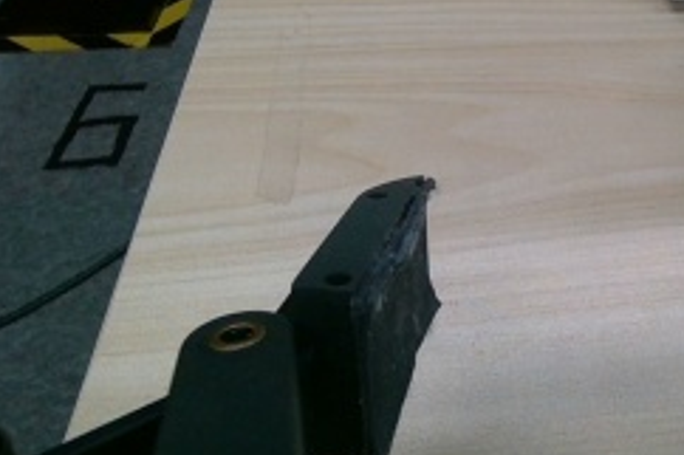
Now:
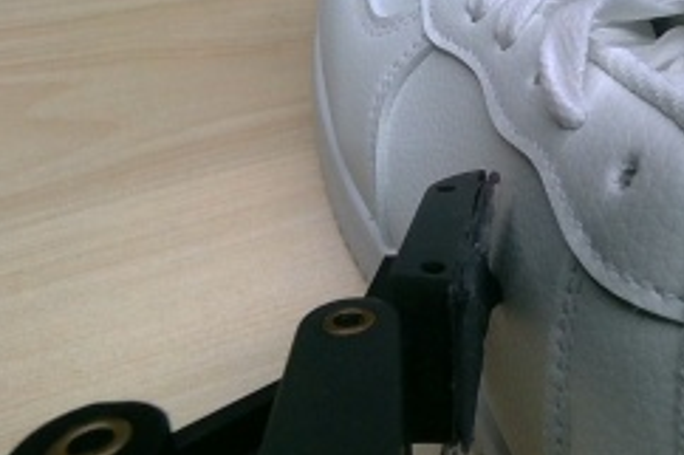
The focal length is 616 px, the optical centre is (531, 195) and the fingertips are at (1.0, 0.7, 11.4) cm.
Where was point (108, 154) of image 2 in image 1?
[534, 187]
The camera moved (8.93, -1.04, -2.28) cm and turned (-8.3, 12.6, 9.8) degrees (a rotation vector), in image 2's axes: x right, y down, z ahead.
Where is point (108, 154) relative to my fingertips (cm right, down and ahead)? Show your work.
Match in image 1: (534, 187)
Lens distortion: small
With the camera's turn undone = (534, 187) rotated by (8.3, -12.6, -9.8) degrees = (387, 107)
Disparity in x = 387 - 108 = 279 px
Pixels from centre = 387 - 531 = -144 px
Depth = (focal length * move right - pixels from centre * move ahead) / disparity = (616 * 8.93 - (-144) * (-2.28)) / 279 = (5500.88 - 328.32) / 279 = 5172.56 / 279 = 18.5 cm
Right of the camera = (x - centre x) * depth / focal length = (108 - 531) * 18.5 / 616 = -12.7 cm
Down from the camera = (y - centre y) * depth / focal length = (154 - 195) * 18.5 / 616 = -1.2 cm
From the fingertips = (right, down, depth) - fingertips = (-12.7, -1.2, 18.5) - (1.0, 0.7, 11.4) = (-13.7, -1.9, 7.1) cm
Is that point where the fingertips would close? no
